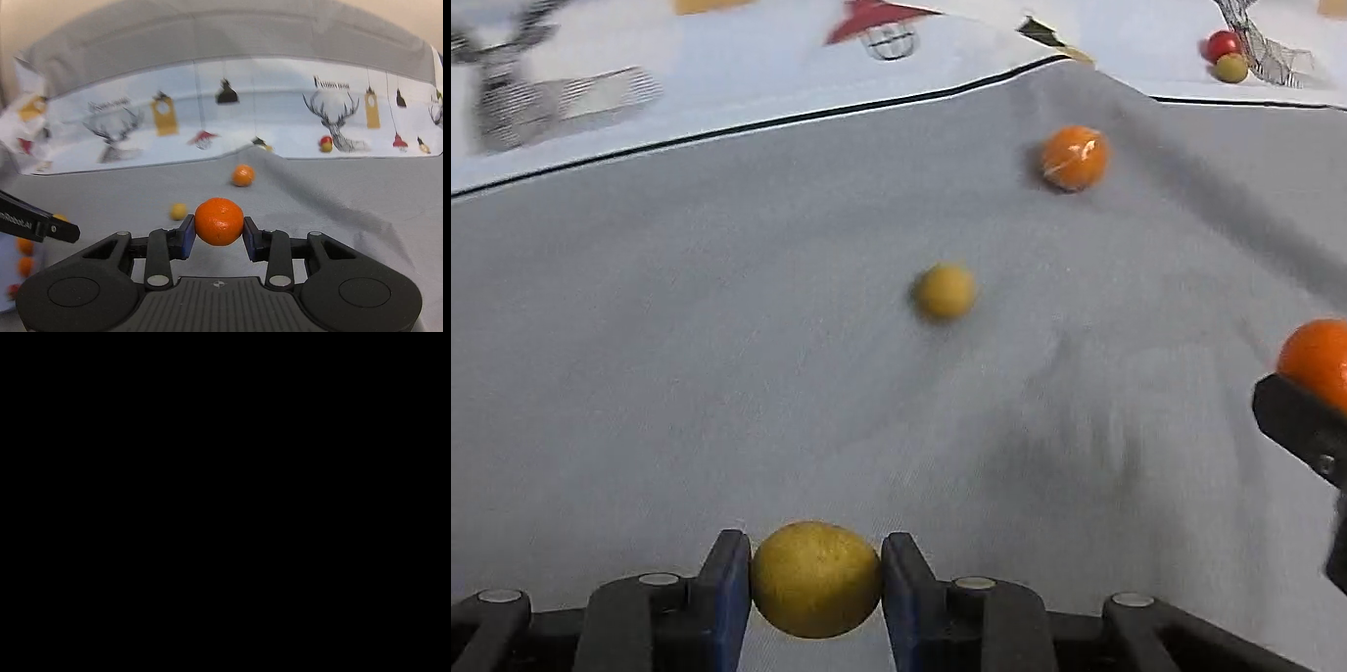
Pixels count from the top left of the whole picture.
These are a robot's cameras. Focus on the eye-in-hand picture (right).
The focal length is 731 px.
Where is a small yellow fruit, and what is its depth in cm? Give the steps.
Position in the image: (945, 292)
Edge pixels: (915, 310), (973, 276)
Size in pixels = sqrt((973 - 915)^2 + (310 - 276)^2) = 67 px
True size: about 3.1 cm
Depth = focal length * true size / size in pixels = 731 * 3.1 / 67 = 33.8 cm
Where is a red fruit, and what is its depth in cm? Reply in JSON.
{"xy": [1221, 44], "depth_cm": 48.5}
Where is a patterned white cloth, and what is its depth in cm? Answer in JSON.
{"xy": [743, 42], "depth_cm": 43.8}
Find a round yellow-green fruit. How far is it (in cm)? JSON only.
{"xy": [816, 577], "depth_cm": 12.7}
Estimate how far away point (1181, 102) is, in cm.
46.1
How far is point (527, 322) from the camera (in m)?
0.326
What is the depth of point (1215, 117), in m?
0.451
